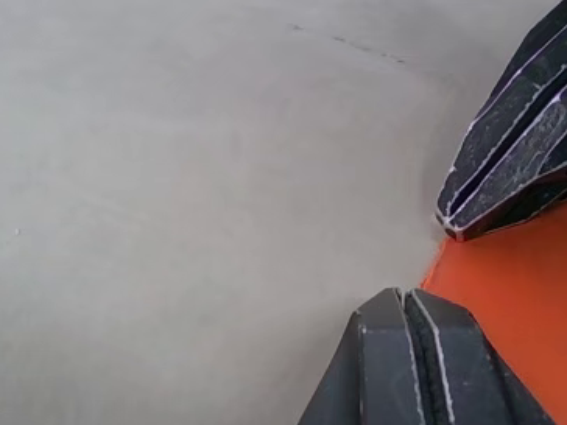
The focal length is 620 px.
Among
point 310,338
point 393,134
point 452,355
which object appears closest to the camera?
point 452,355

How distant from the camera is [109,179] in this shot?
12.4 centimetres

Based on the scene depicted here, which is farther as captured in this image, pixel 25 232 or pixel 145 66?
pixel 145 66

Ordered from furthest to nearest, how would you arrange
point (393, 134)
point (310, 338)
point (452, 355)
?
point (393, 134) > point (310, 338) > point (452, 355)

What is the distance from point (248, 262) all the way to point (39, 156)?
48mm

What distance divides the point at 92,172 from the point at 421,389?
0.275 feet

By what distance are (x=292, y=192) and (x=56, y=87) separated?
58mm

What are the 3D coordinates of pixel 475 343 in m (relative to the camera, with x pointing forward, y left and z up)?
(0.069, -0.022, -0.015)

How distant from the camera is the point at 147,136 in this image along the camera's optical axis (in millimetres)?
132

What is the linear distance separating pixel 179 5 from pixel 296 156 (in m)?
0.062

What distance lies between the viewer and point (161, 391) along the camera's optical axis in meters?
0.095

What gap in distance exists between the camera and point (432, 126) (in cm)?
13.8

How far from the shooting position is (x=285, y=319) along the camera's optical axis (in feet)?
0.342

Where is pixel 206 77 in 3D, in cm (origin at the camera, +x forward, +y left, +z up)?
(14.7, 1.7, 3.1)

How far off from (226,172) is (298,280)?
0.030 metres

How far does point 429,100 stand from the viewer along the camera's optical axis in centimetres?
14.5

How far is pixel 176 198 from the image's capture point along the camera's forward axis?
12.1 cm

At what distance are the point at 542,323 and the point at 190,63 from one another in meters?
0.098

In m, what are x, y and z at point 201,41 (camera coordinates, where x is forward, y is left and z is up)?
(0.156, 0.019, 0.041)

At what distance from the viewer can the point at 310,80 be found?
14.8cm

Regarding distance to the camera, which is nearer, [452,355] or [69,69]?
[452,355]

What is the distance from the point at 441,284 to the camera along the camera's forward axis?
0.356 feet
